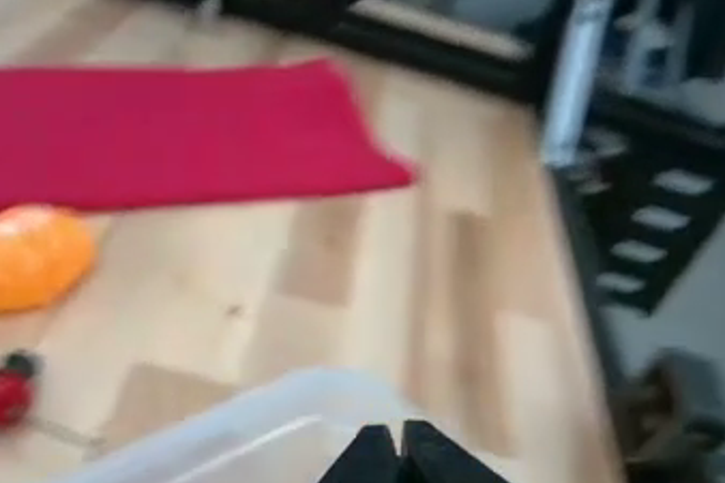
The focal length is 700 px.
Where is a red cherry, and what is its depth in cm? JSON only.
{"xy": [1, 389], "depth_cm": 25.4}
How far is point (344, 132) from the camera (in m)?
0.503
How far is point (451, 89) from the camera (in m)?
0.639
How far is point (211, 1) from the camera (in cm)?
60.3
